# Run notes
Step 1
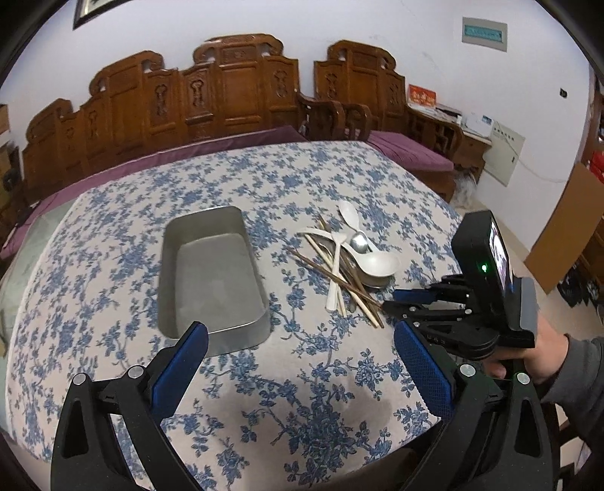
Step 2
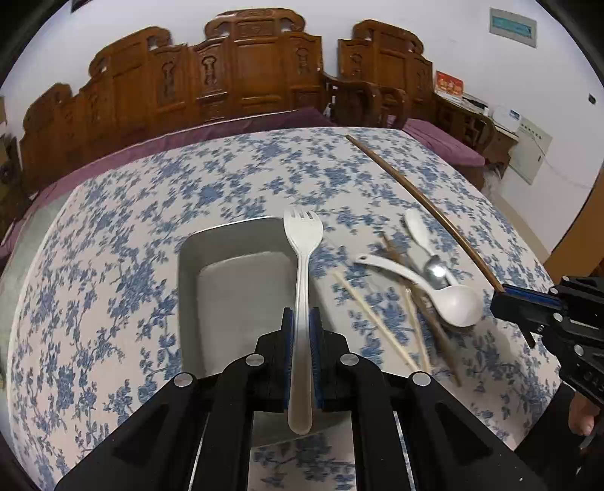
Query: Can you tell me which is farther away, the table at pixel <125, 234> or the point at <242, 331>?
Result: table at pixel <125, 234>
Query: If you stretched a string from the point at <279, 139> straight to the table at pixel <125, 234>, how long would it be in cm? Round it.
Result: 41
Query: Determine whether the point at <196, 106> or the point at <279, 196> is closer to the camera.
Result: point at <279, 196>
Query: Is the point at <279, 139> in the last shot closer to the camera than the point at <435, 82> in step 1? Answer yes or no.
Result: Yes.
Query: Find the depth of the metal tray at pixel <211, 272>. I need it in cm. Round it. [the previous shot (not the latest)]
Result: 32
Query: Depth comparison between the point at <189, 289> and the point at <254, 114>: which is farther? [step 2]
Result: point at <254, 114>
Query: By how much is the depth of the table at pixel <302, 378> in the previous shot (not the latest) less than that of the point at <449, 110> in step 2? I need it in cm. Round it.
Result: 81
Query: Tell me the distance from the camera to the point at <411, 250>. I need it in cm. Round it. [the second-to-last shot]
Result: 37
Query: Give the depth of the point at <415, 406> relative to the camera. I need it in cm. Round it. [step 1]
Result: 19
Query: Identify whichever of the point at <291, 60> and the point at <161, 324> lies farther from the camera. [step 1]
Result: point at <291, 60>
